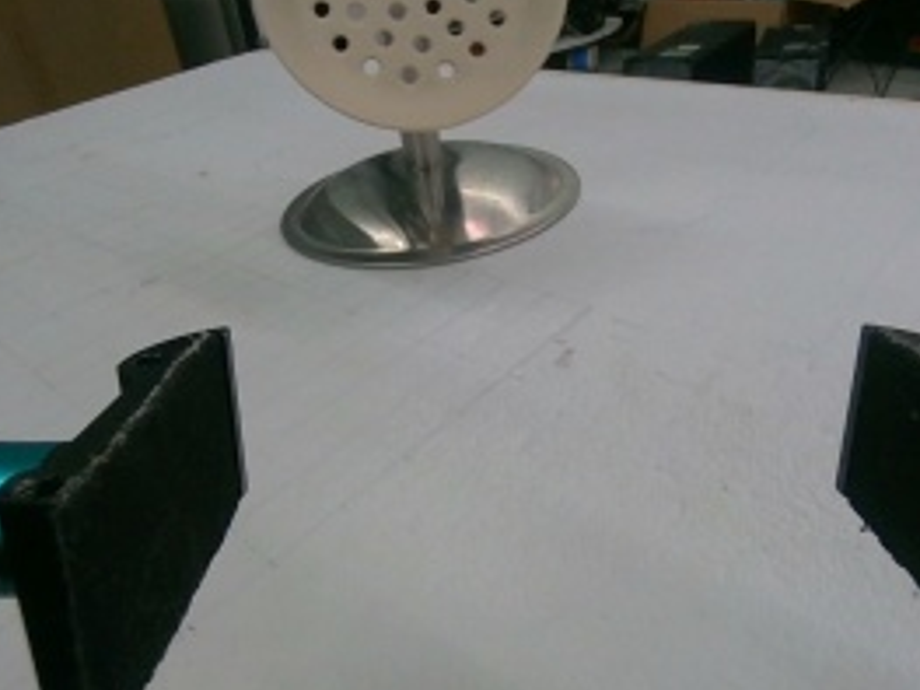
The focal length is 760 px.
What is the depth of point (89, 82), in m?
1.919
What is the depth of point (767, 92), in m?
0.449
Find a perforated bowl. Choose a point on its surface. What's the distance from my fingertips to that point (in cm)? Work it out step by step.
Where the fingertips would meet: pixel (521, 383), depth: about 11.2 cm
Perforated bowl: pixel (407, 5), depth: about 29.3 cm
Forward = object depth - fingertip depth = 29.3 - 11.2 = 18.1 cm
Right of the fingertips: about -3.0 cm
Down from the fingertips: about -13.5 cm
Distance = sqrt(forward^2 + right^2 + down^2) = sqrt(18.1^2 + (-3.0)^2 + (-13.5)^2) = 22.8 cm
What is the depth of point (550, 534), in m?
0.186
